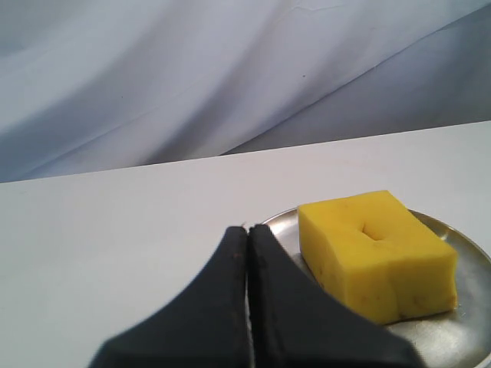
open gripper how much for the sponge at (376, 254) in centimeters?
9.6
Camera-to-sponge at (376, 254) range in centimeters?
23.3
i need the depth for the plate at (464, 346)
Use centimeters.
22.2
